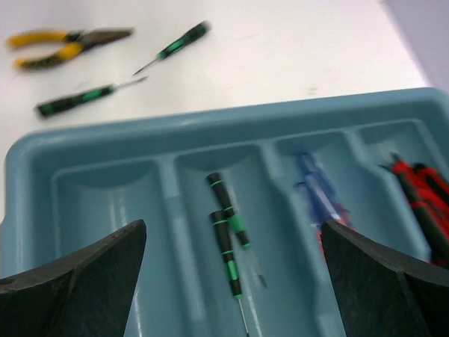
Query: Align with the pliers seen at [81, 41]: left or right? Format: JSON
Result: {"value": "left"}
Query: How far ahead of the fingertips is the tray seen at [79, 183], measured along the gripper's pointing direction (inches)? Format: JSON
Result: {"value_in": 5.0}
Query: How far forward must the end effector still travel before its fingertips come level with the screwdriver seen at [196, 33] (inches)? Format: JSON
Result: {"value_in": 16.1}
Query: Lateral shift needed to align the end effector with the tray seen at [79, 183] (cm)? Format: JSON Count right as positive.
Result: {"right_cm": -16.6}
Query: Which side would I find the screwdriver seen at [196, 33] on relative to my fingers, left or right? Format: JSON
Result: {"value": "left"}
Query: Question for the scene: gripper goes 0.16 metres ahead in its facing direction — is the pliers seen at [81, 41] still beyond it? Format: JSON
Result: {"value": true}
